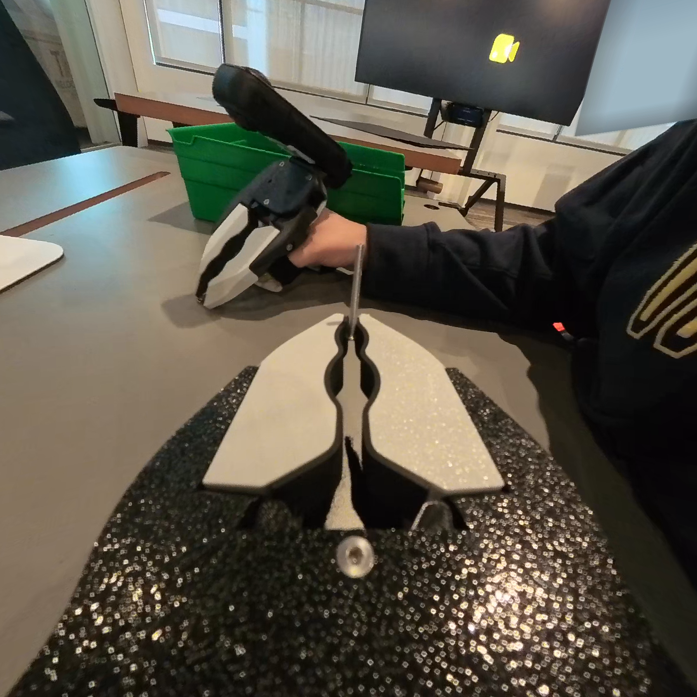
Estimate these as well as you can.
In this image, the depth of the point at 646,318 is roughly 0.188m.
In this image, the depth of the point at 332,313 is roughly 0.307m.
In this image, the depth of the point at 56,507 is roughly 0.148m.
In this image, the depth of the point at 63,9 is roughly 2.641m.
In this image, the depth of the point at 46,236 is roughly 0.332m.
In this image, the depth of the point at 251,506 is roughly 0.062m.
